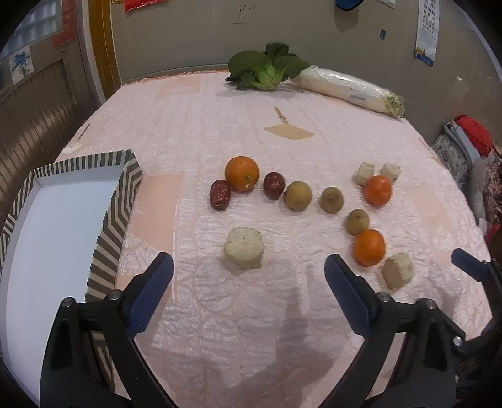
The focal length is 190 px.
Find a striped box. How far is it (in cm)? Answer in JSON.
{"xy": [113, 220], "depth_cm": 13.2}
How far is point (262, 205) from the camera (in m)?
0.18
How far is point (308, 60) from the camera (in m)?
0.55
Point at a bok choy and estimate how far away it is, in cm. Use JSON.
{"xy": [267, 67], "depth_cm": 32.4}
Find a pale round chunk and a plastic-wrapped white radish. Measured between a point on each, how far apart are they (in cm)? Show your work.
Pale round chunk: at (245, 253), depth ≈ 13.7 cm
Plastic-wrapped white radish: at (348, 88), depth ≈ 33.8 cm
Offset across the image ≈ 37.8 cm
Depth offset = 33.8 - 13.7 = 20.1 cm
Total distance = √(offset across the image² + depth offset²) = √(37.8² + 20.1²) = 42.8 cm
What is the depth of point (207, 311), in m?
0.12
